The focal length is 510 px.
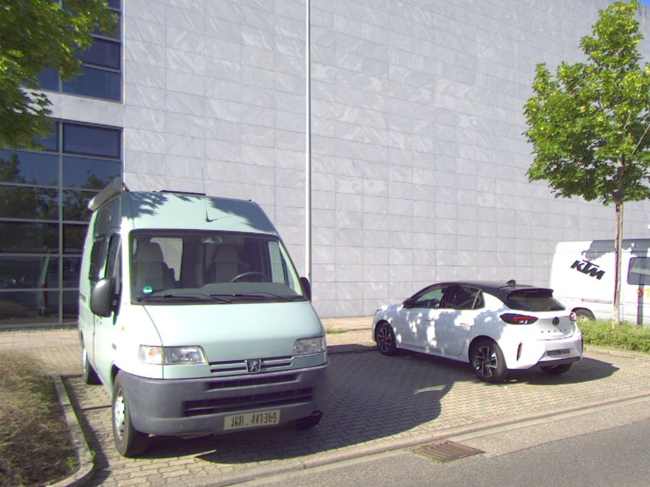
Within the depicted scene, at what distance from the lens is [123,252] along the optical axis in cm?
482

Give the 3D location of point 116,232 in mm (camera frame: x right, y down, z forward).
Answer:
(-1994, -98, 4917)

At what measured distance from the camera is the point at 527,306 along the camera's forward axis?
7.57 metres

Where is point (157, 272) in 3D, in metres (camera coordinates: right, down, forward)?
(-1.94, 0.33, 5.91)

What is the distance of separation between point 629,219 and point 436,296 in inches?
936

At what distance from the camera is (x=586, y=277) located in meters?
13.4

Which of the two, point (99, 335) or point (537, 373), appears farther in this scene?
point (537, 373)

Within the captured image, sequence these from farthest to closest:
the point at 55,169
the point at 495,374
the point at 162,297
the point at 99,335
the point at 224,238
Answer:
the point at 55,169 > the point at 495,374 > the point at 224,238 > the point at 99,335 > the point at 162,297

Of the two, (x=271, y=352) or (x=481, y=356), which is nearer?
(x=271, y=352)

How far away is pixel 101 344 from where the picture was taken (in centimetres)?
477

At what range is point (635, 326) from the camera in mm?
10721

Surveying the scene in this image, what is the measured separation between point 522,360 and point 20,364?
6.66 metres

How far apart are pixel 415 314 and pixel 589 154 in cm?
534

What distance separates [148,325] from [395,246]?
1556 cm

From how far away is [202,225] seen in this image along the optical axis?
544cm

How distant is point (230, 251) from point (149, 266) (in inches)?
38.3

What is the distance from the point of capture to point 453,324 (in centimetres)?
820

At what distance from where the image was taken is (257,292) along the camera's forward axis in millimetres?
4879

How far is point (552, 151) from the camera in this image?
11.6 metres

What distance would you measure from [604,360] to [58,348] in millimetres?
10008

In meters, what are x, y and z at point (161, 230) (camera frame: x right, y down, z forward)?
(-1.68, -0.13, 5.26)

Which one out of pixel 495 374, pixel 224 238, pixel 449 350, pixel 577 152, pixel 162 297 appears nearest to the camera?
pixel 162 297

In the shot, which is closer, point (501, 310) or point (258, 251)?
point (258, 251)
